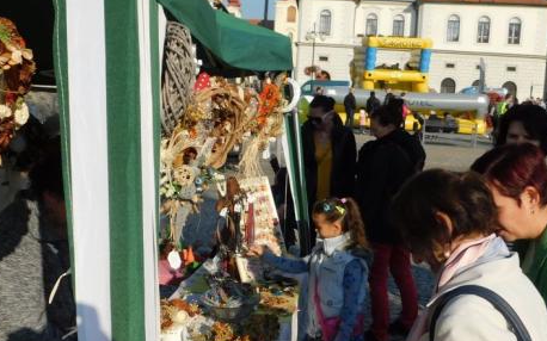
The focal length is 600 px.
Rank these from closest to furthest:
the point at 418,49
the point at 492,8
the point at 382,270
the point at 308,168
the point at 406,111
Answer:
the point at 382,270
the point at 308,168
the point at 406,111
the point at 418,49
the point at 492,8

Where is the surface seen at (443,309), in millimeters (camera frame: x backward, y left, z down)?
(-1430, -387, 319)

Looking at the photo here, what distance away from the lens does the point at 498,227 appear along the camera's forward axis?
75.3 inches

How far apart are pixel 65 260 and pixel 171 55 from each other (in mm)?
856

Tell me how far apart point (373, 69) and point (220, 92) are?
86.5 ft

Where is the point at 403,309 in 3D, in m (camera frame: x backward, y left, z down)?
(-4.74, -0.98, 1.07)

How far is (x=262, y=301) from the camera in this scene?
3.49 meters

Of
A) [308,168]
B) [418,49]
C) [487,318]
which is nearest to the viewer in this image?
[487,318]

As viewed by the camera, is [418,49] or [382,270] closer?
[382,270]

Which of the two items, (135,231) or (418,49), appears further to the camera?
(418,49)

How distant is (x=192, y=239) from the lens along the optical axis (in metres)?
6.36

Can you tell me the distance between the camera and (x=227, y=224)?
423 cm

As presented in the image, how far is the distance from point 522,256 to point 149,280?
4.54ft

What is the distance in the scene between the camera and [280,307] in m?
3.39

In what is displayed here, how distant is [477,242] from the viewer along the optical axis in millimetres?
1581

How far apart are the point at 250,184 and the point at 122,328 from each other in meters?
2.92

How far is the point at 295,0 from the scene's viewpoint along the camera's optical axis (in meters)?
45.8

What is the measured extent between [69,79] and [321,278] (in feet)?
6.40

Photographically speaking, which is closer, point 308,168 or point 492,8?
point 308,168

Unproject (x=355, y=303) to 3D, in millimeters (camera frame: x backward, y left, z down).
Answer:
(-3076, -404, 667)

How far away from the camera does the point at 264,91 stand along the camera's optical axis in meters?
4.66

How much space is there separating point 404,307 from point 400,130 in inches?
53.1

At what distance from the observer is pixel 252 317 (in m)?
3.10
